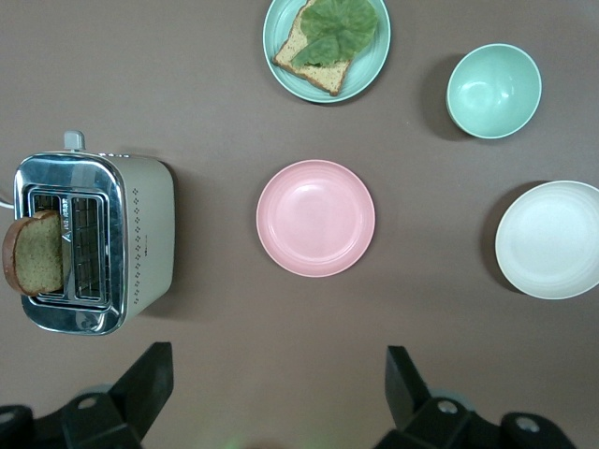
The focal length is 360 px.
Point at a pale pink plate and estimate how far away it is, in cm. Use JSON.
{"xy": [315, 218], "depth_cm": 62.9}
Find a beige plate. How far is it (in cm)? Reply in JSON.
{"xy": [550, 239], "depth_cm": 59.8}
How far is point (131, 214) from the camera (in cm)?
48.8
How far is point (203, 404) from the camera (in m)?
0.700
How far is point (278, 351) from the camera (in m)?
0.673
